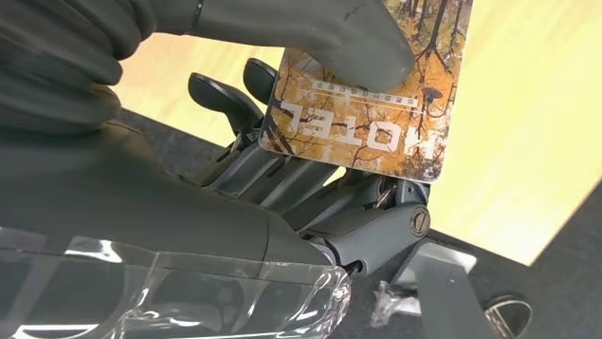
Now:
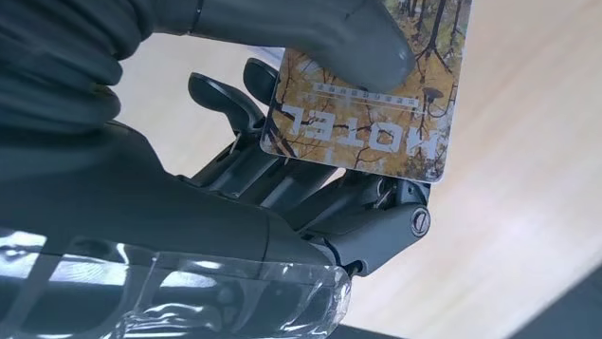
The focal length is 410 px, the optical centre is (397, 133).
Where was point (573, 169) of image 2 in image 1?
[586, 39]
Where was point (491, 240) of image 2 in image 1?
[521, 122]
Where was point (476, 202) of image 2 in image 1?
[504, 74]
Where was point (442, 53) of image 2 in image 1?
moved
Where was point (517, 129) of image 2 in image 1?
out of view
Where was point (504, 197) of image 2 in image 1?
[529, 70]
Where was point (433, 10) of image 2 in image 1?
moved
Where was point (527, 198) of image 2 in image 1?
[549, 72]
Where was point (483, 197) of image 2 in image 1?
[510, 68]
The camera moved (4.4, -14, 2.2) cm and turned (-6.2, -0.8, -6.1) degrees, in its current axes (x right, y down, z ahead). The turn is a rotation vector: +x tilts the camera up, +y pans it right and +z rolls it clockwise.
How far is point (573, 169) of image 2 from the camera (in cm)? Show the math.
Match in image 1: (586, 39)
Lens distortion: small
Without the rotation = (586, 39) rotated by (6.2, 0.8, 6.1) degrees = (610, 12)
Parallax in y = 12 - 169 = -157 px
Pixels from centre = 12 - 133 = -121 px
Depth = (focal length * move down - pixels from centre * move ahead) / parallax = (410 * (-14) - (-121) * 2.2) / (-157) = (-5740 - (-266.2)) / (-157) = -5473.8 / (-157) = 34.9 cm
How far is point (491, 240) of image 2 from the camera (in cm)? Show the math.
Match in image 1: (521, 122)
Lens distortion: small
Without the rotation = (521, 122) rotated by (6.2, 0.8, 6.1) degrees = (531, 91)
Parallax in y = 91 - 240 = -149 px
Pixels from centre = 91 - 133 = -42 px
Depth = (focal length * move down - pixels from centre * move ahead) / parallax = (410 * (-14) - (-42) * 2.2) / (-149) = (-5740 - (-92.4)) / (-149) = -5647.6 / (-149) = 37.9 cm
